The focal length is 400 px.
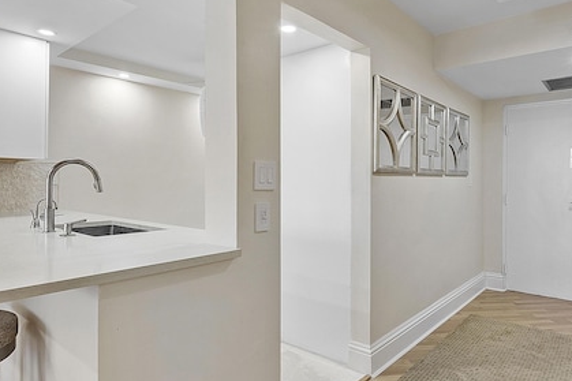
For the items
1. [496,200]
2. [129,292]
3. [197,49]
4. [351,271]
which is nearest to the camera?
[129,292]

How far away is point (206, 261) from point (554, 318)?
11.0ft

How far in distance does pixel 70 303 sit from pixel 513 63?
3260mm

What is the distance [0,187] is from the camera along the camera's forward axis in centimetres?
307

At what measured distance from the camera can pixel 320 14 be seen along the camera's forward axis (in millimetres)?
2024

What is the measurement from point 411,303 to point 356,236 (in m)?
0.85

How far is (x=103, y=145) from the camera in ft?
12.6

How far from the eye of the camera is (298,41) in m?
2.70

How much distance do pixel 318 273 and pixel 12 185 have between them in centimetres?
240

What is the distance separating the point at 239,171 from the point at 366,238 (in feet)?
3.73

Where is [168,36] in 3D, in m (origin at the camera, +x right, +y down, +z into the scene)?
(-0.89, -1.18, 3.08)

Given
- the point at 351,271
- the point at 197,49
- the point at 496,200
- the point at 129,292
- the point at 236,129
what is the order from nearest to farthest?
the point at 129,292 < the point at 236,129 < the point at 351,271 < the point at 197,49 < the point at 496,200

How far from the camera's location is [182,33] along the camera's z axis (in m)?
3.01

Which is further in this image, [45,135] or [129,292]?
[45,135]

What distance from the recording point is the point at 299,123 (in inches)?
116

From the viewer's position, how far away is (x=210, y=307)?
5.05ft

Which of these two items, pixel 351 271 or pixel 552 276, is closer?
pixel 351 271

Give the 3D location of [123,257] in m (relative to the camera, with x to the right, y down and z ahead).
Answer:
(-0.56, 0.23, 1.41)

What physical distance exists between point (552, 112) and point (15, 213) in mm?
4894

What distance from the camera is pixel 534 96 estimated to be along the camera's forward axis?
3976mm

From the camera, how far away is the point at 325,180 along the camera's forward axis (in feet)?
9.15

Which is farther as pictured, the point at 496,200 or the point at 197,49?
the point at 496,200

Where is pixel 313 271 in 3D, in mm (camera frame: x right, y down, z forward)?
(205, 581, 2873)
